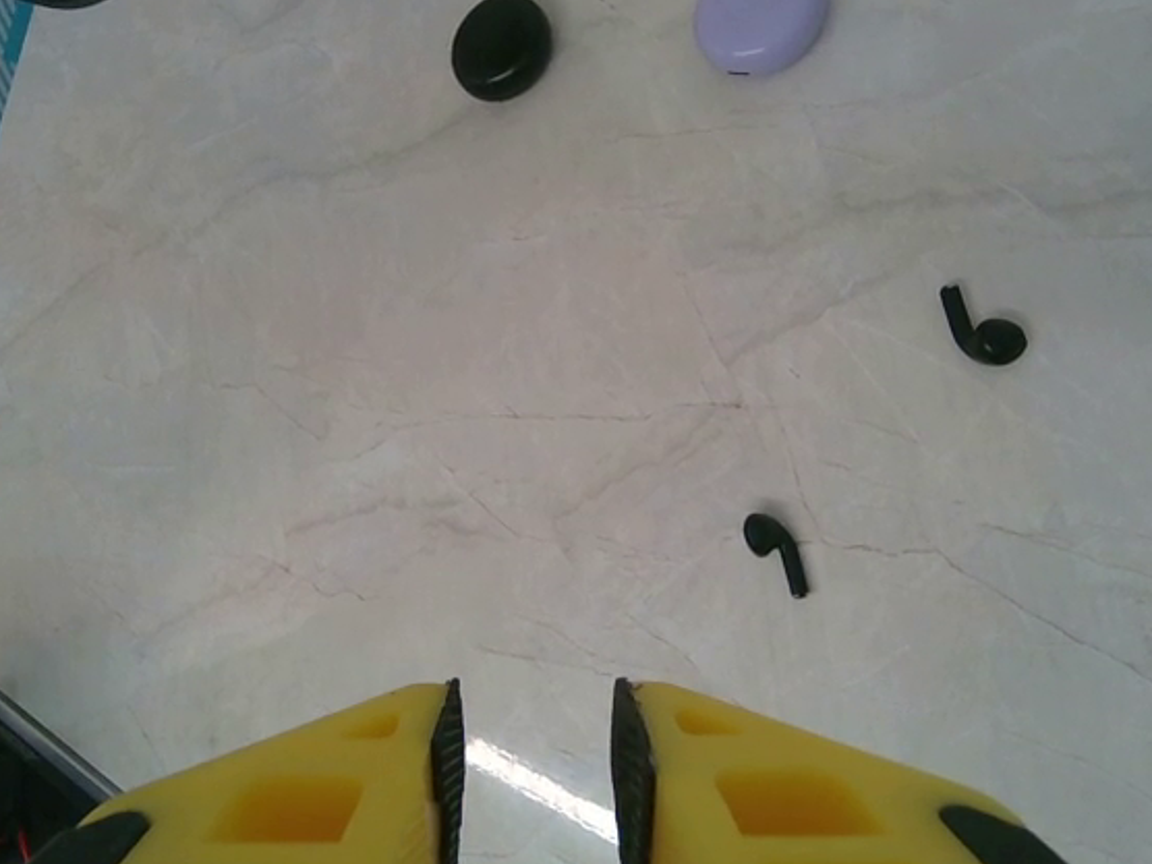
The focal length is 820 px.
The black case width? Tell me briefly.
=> Maybe 4.9 cm.
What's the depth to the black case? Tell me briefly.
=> 36.5 cm or so.
